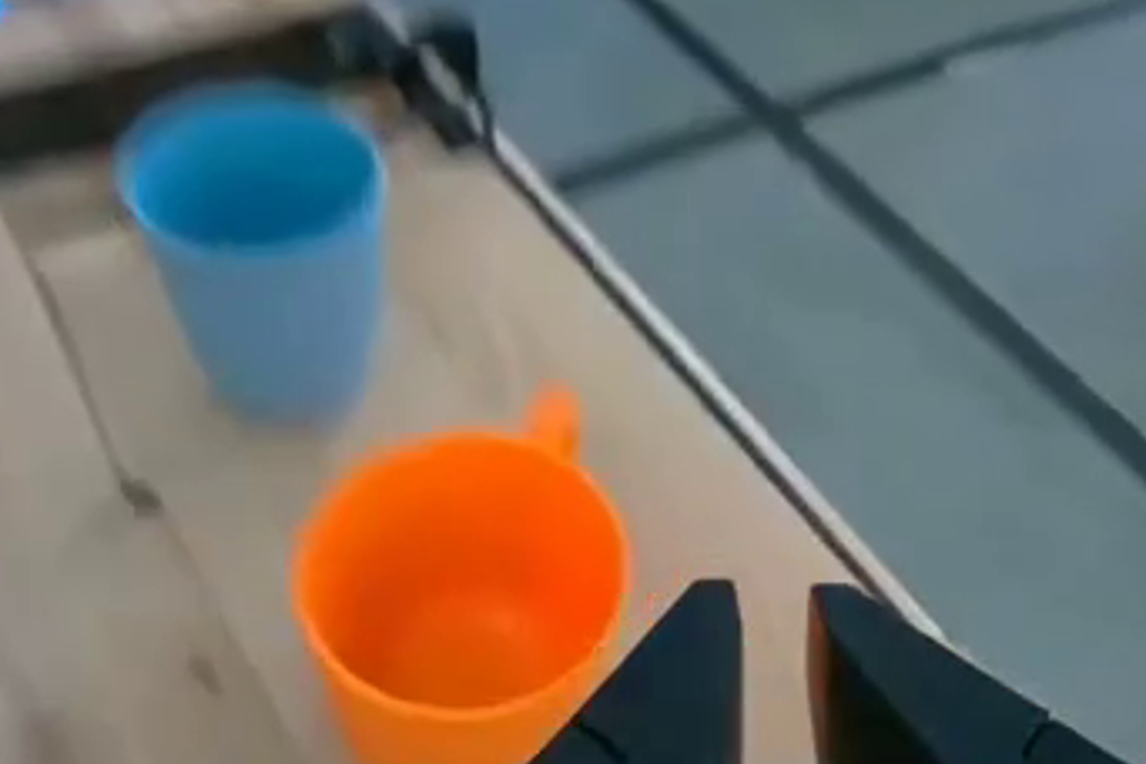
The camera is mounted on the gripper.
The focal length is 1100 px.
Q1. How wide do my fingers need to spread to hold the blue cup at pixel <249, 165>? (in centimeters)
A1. I'd say 6.7 cm.

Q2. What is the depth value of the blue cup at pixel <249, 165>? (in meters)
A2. Around 0.372 m.

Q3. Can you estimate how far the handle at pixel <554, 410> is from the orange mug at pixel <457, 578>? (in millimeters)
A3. The distance is about 63 mm.

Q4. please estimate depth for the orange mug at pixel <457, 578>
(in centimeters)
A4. It's 34.6 cm away.

